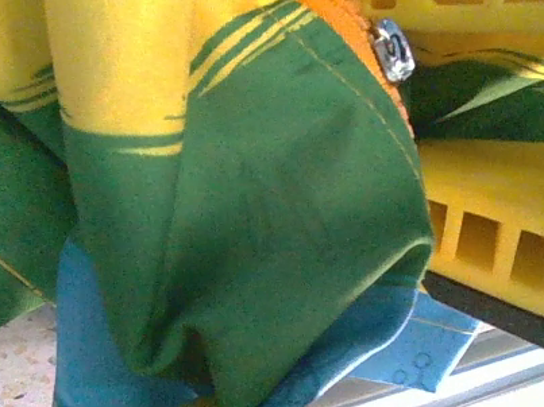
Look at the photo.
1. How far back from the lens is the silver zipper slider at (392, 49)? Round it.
9 cm.
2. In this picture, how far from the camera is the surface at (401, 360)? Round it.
13 cm.
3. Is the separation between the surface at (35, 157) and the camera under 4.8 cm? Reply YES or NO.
NO.
